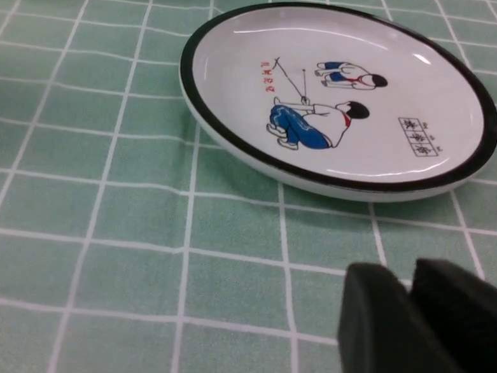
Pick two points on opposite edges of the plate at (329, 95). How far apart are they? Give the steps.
Real size ~ 18.7 cm
Edges: (182, 57), (495, 147)
Size in pixels = sqrt((495 - 182)**2 + (147 - 57)**2) = 326 px
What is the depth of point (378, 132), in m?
0.35
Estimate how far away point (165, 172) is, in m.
0.32
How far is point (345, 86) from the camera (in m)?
0.38
